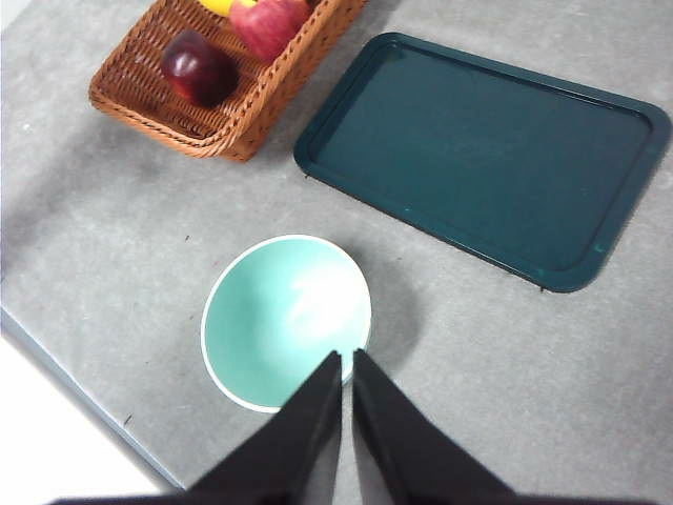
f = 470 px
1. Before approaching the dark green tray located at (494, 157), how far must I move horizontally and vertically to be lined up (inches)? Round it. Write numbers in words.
Right five inches / up zero inches.
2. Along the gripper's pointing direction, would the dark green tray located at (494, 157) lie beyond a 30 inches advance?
Nope.
